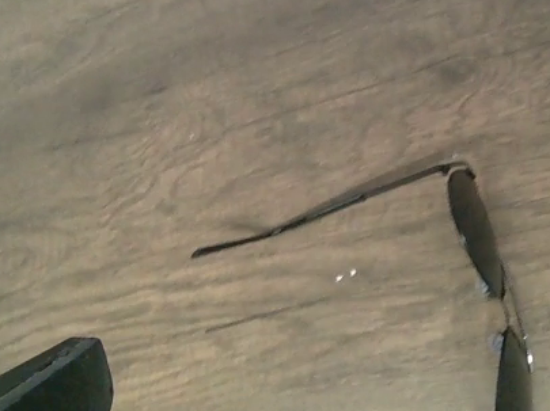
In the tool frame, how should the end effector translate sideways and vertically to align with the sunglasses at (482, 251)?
right by 5.7cm and down by 5.4cm
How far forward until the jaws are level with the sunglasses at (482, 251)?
approximately 12.2cm
